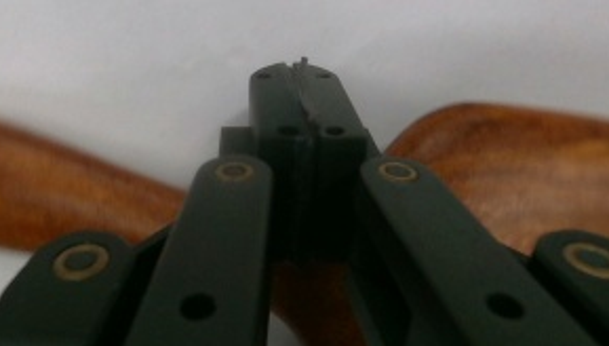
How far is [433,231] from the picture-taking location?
0.069 metres

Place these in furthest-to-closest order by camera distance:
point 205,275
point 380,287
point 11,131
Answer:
point 11,131
point 380,287
point 205,275

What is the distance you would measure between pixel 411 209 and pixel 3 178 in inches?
3.36

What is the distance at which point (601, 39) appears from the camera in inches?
4.74

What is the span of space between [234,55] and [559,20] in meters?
0.082

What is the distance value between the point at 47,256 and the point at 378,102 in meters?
0.082

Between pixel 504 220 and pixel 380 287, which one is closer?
pixel 380 287

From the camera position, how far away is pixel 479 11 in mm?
117

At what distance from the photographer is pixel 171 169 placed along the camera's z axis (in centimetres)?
11.2

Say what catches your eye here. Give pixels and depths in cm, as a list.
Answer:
- wooden brush [24, 180]: 9.5 cm

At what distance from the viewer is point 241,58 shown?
0.111 metres

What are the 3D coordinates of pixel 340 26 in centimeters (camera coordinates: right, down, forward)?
(0.9, -3.7, 11.3)

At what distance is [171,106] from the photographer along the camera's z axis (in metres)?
0.111

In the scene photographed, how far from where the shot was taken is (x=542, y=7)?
0.118 metres

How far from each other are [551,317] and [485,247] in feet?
0.041

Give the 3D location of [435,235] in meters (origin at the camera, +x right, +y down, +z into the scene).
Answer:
(0.018, 0.009, 0.068)

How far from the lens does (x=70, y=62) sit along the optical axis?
10.7cm

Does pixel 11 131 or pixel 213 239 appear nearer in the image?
pixel 213 239
